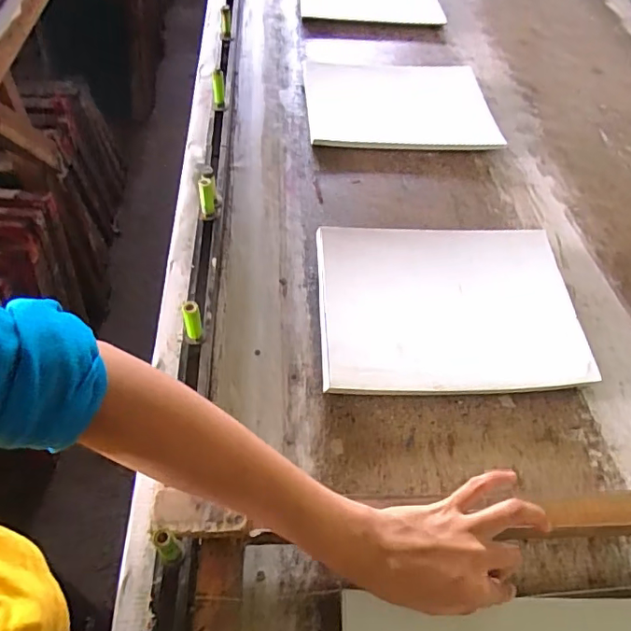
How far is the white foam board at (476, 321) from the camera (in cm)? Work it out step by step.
Endpoints: (319, 312), (576, 312)
True size: about 27.4 cm
Size in pixels = 576 - 319 = 257 px
Focal length: about 520 px
Depth = focal length * true size / size in pixels = 520 * 27.4 / 257 = 55.4 cm
